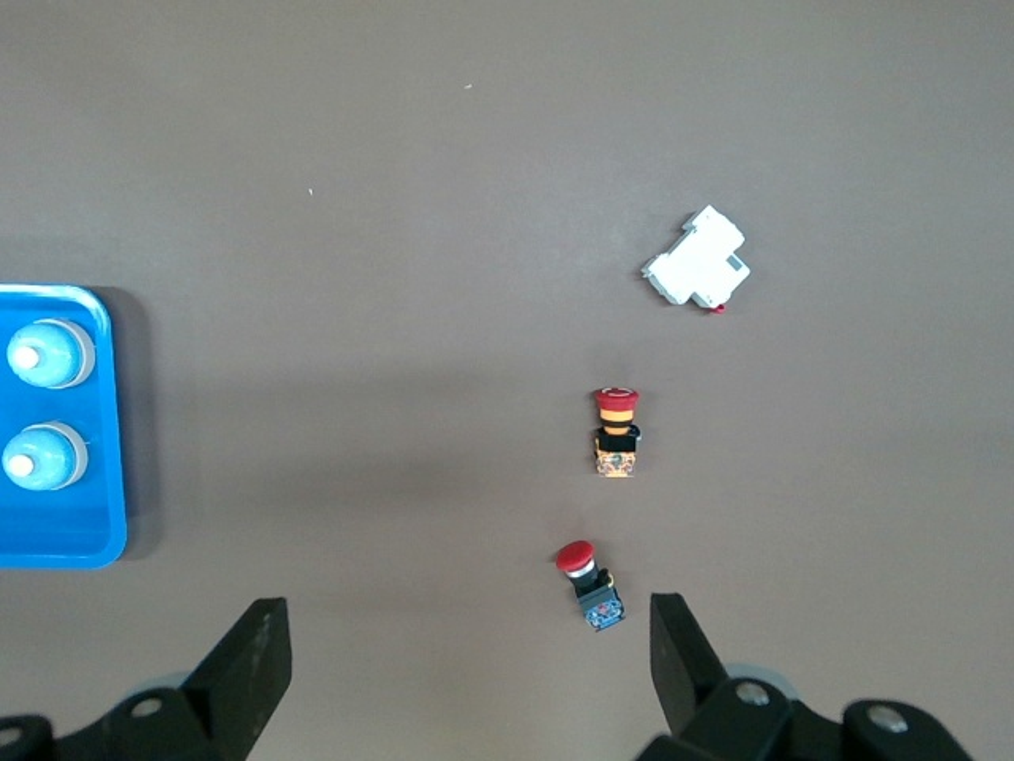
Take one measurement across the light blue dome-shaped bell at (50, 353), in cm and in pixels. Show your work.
Actual size ≈ 6.1 cm
Edge pixels: (50, 319), (50, 387)
Size in pixels = 387 − 319 = 68 px
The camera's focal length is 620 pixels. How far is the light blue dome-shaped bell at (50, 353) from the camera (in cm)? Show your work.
Depth = focal length × actual size ÷ size in pixels = 620 × 6.1 ÷ 68 = 55.6 cm
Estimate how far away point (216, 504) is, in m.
0.588
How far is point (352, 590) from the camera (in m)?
0.597
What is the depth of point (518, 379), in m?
0.566
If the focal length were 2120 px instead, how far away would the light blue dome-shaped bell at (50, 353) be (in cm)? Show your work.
Depth = focal length × actual size ÷ size in pixels = 2120 × 6.1 ÷ 68 = 190.2 cm
